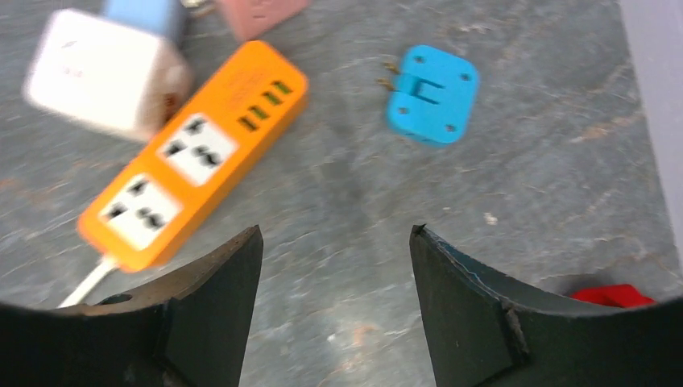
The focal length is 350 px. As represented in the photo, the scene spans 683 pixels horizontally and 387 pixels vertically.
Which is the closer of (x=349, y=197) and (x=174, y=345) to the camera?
(x=174, y=345)

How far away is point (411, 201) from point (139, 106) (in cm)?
18.2

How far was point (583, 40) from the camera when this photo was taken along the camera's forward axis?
28.1 centimetres

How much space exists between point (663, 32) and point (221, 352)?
0.390 m

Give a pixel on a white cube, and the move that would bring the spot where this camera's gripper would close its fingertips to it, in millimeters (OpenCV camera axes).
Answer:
(100, 72), offset (-125, -81, 33)

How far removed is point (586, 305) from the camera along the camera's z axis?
7.0 cm

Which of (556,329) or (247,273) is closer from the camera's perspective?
(556,329)

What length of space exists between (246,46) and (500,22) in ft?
0.655

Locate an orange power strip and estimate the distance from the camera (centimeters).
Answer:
(193,157), 20.9 centimeters

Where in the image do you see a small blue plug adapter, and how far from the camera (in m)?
(430, 94), 0.245 m

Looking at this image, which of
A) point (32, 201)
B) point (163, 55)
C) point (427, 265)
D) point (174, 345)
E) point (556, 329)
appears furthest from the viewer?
point (32, 201)

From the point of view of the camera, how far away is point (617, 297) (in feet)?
0.770

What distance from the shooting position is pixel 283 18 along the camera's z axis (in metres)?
0.249

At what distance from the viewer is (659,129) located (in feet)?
0.924

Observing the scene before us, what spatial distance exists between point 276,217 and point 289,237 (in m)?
0.017

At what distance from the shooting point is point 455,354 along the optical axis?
9.4cm

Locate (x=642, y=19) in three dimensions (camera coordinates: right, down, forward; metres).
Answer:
(0.252, -0.146, 0.288)

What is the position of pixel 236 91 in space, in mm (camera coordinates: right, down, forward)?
(-64, -64, 215)

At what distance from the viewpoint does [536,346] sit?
0.056 m

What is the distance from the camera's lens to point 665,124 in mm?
282
